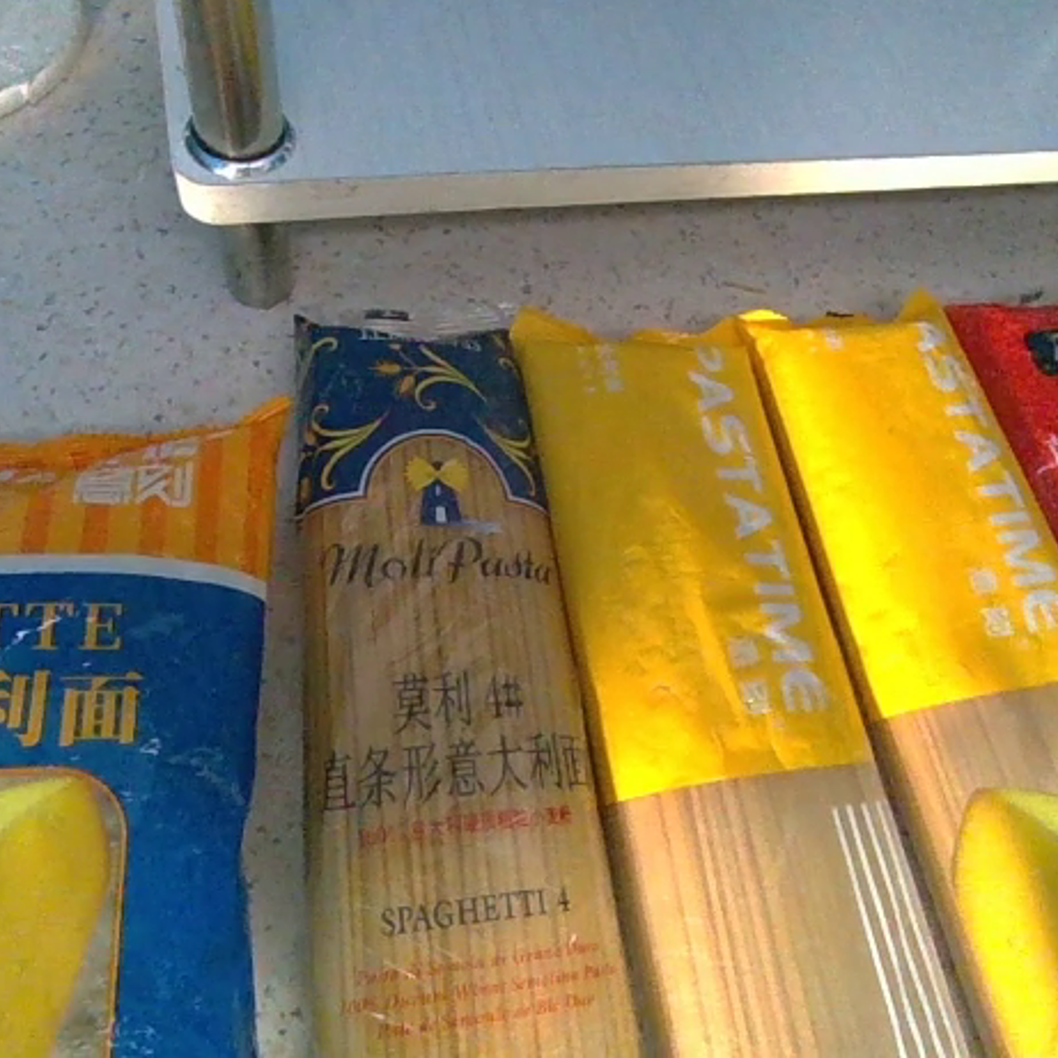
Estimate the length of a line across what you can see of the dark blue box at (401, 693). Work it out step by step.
True span ≈ 7.2 cm
Edge pixels: (305, 698), (576, 684)
Apparent span = √((576 − 305)² + (698 − 684)²) = 271 px
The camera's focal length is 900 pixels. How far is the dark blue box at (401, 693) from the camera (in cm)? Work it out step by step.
Depth = focal length × true span ÷ apparent span = 900 × 7.2 ÷ 271 = 23.9 cm
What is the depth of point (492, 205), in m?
0.279
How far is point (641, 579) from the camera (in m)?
0.258
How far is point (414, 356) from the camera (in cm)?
27.4
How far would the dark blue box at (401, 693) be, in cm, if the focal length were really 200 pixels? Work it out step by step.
Depth = focal length × true span ÷ apparent span = 200 × 7.2 ÷ 271 = 5.3 cm
